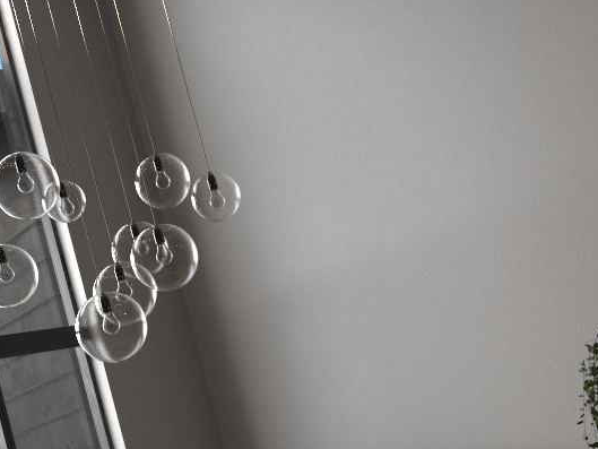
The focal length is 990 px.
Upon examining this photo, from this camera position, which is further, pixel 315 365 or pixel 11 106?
pixel 11 106

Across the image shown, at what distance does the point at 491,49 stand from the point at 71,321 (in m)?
3.86

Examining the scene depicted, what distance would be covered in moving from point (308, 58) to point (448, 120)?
1320 millimetres

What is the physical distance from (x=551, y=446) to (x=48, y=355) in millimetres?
3932

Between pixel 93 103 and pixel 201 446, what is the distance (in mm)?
3008

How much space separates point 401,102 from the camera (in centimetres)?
673

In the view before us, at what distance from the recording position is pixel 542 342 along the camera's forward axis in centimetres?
603

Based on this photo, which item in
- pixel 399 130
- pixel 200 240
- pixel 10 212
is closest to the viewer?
pixel 10 212

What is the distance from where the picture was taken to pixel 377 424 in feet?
22.9

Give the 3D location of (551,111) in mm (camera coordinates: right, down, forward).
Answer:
(1454, -635, 5965)

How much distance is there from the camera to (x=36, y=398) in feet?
24.6

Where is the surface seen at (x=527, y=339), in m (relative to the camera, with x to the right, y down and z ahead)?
(1.40, 0.71, 6.10)

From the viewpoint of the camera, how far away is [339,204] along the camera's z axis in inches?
282

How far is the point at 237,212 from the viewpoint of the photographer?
7.92 m

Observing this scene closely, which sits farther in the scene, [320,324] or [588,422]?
[320,324]

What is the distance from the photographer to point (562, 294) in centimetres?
593

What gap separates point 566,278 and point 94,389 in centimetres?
383

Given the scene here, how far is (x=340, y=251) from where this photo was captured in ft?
23.5

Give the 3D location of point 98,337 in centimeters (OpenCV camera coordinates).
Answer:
(-65, 36, 318)

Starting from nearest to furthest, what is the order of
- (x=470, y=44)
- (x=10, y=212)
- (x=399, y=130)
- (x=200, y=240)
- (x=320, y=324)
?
(x=10, y=212) < (x=470, y=44) < (x=399, y=130) < (x=320, y=324) < (x=200, y=240)

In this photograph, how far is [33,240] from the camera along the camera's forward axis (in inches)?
314

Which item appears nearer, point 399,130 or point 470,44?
point 470,44

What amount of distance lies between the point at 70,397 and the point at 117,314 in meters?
4.79
